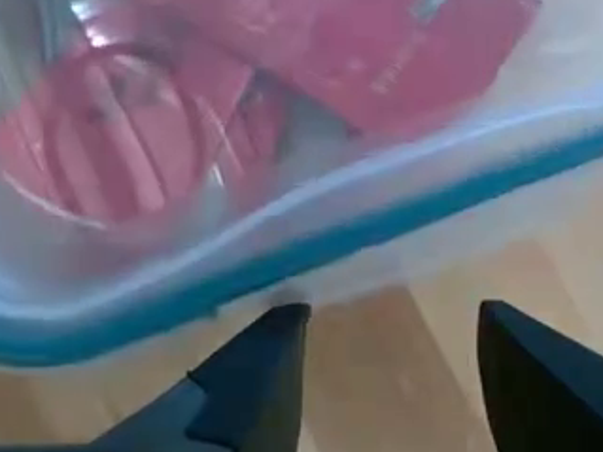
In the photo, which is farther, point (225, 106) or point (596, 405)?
point (225, 106)

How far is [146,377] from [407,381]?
0.071 m

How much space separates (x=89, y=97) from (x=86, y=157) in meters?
0.017

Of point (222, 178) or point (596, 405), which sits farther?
point (222, 178)

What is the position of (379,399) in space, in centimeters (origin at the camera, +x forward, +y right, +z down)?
(17.0, 2.2, 4.9)

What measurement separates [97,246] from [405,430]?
97 millimetres

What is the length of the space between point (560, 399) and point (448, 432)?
0.347 ft

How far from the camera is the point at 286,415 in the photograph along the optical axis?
8.6 cm

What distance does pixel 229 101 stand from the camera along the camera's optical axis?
171 millimetres

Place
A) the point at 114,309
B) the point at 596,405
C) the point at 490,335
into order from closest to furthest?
the point at 596,405, the point at 490,335, the point at 114,309

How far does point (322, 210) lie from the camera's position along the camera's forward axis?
167 millimetres

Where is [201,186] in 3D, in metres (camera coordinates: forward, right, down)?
(0.166, -0.026, -0.011)

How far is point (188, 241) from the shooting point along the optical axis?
163mm

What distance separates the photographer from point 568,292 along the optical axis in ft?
0.590

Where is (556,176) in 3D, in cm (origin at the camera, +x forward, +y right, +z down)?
(18.7, 8.1, -1.6)

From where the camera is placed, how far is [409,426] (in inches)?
6.64

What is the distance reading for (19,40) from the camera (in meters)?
0.170

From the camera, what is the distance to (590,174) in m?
0.188

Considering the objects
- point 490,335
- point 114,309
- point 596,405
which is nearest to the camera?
point 596,405

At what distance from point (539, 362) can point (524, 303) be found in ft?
0.352

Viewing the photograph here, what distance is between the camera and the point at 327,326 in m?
0.173

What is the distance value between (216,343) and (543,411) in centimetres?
10.8
